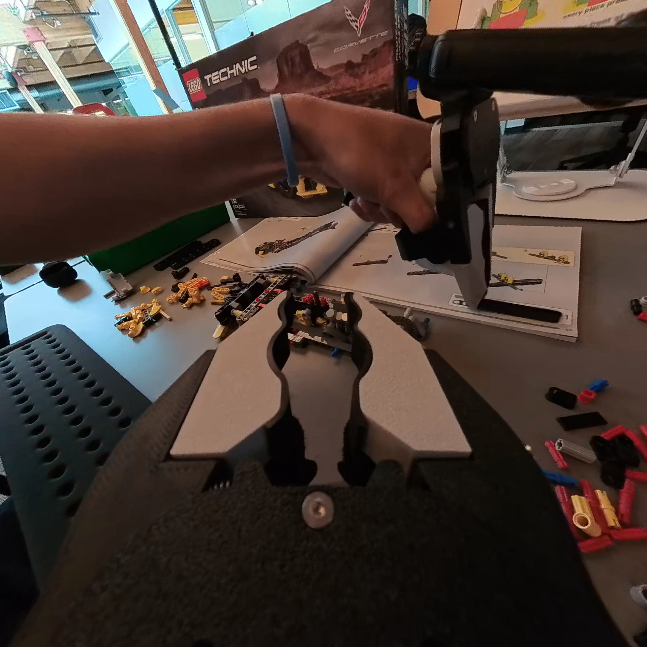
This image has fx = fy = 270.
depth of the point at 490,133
~18.8 cm
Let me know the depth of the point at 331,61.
~36.6 cm
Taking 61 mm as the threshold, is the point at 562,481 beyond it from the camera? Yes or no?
Yes
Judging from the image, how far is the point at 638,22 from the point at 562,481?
~22.3 cm
